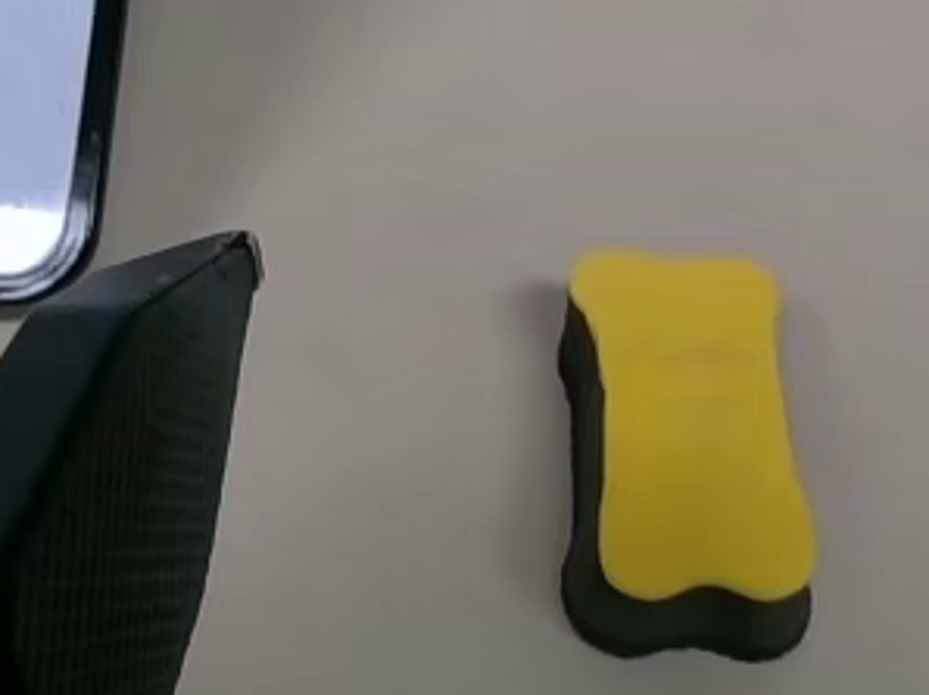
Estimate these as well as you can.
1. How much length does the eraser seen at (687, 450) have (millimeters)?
67 millimeters.
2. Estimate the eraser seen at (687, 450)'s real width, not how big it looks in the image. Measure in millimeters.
34 millimeters.
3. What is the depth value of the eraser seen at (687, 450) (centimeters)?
19.0 centimeters.
